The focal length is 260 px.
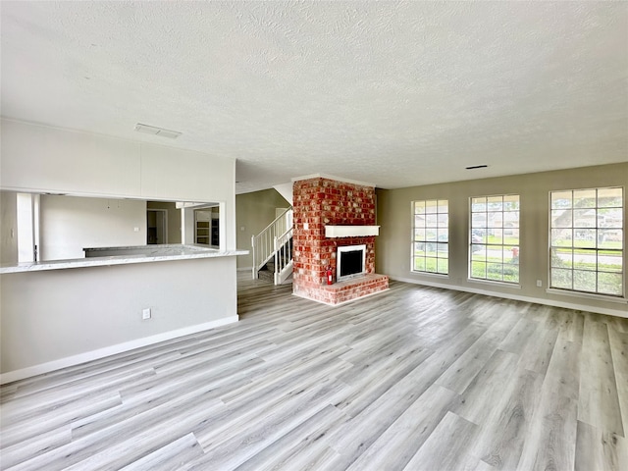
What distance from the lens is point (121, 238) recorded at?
6500 mm

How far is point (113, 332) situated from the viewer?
2979 millimetres

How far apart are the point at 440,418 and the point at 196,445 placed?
69.4 inches

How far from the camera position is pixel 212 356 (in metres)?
2.91

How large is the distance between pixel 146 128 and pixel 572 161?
602 centimetres

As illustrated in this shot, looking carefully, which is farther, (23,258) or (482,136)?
(23,258)

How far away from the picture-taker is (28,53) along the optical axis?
1521 millimetres

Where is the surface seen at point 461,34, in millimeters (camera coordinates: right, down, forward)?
(790, -1074, 1391)

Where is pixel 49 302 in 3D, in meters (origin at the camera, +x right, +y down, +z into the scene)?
(-2.70, 0.69, 2.65)

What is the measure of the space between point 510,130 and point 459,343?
2.54m

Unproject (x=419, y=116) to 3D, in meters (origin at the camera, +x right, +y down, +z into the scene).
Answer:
(0.98, -1.11, 2.42)

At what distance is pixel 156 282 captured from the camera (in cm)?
328

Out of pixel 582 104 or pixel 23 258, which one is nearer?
pixel 582 104

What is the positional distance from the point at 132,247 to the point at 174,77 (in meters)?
4.01

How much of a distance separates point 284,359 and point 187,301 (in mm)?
1603

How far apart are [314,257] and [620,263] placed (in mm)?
5154

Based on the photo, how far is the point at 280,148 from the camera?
134 inches

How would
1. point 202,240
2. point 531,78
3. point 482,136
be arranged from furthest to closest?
point 202,240
point 482,136
point 531,78

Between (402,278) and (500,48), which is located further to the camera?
(402,278)

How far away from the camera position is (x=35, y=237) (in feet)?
16.4

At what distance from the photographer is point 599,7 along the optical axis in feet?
4.00

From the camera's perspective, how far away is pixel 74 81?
1.83 metres

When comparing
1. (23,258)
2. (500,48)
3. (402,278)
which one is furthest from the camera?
(402,278)
